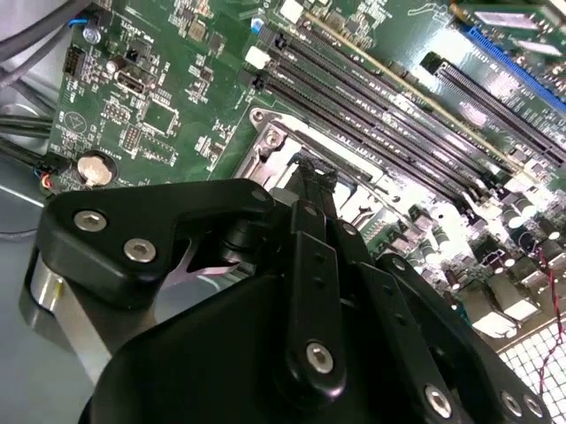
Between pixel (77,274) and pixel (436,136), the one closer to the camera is pixel (77,274).
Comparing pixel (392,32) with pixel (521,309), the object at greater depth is pixel (521,309).
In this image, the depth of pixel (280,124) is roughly 18.4 cm.
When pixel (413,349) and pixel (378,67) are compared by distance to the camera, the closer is pixel (413,349).
